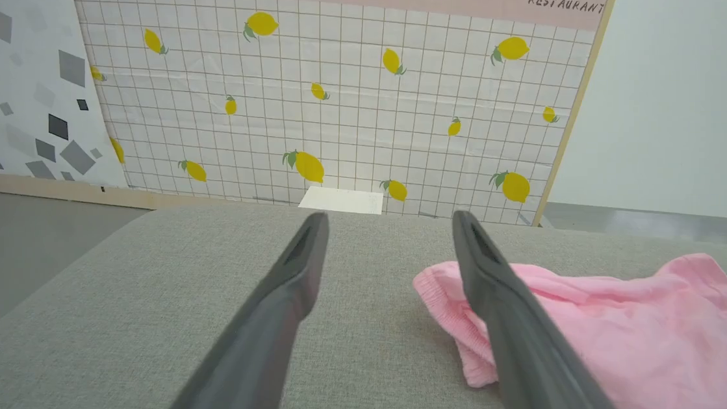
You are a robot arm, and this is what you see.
(1) What is the depth value of the point at (578, 121)?
Solution: Approximately 0.960 m.
(2) Looking at this photo, would you say the point at (688, 38) is nearer to the camera than the point at (603, 212)? Reply YES or NO.
Solution: YES.
(3) Which one is more distant from the lens: the point at (340, 79) or the point at (216, 238)?
Solution: The point at (340, 79).
(4) Farther one, the point at (345, 287) or the point at (310, 46)?
Solution: The point at (310, 46).
(5) Give the 3D distance separating the point at (310, 46) and the point at (340, 79).
Solution: Approximately 0.104 m.
